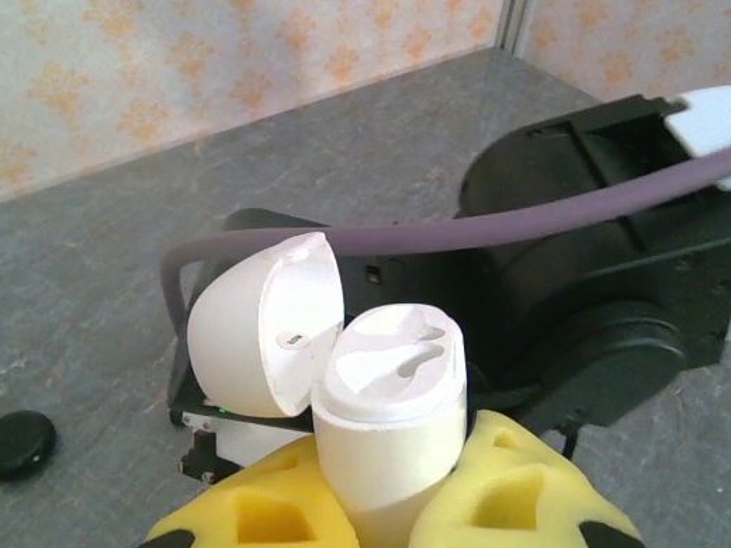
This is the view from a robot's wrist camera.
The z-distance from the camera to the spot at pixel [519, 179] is 16.2 cm.
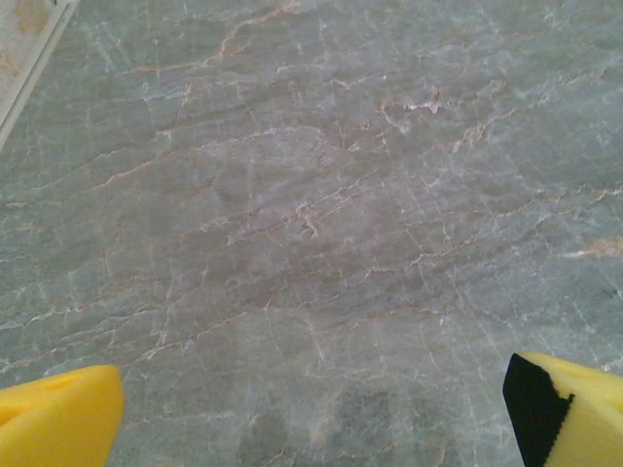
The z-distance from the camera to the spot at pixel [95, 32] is 31.6 cm.
